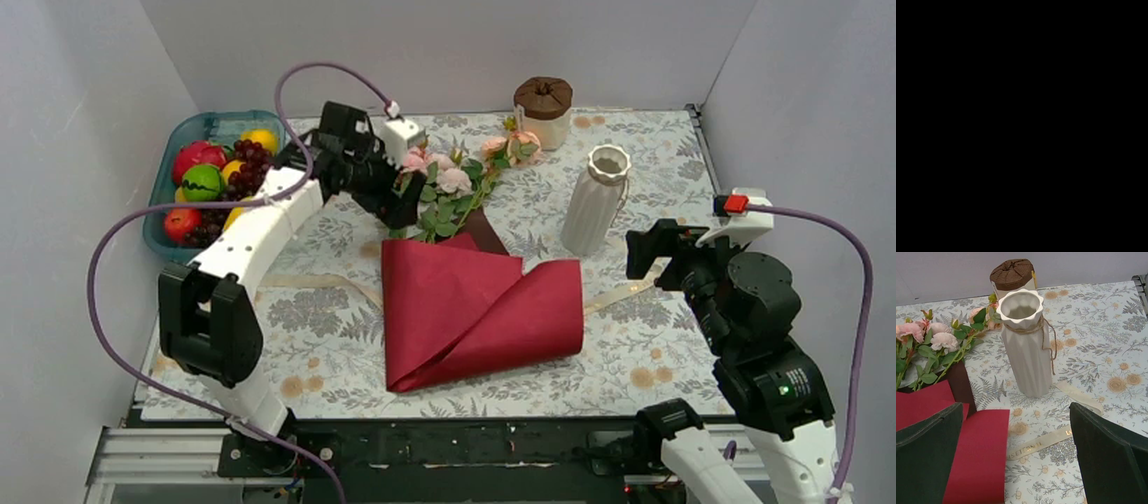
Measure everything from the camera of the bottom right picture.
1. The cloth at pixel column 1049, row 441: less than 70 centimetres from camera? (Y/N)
Y
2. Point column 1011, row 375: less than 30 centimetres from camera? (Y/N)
N
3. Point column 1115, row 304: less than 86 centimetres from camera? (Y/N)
Y
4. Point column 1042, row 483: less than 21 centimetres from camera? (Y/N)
N
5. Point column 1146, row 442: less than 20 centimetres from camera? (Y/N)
Y
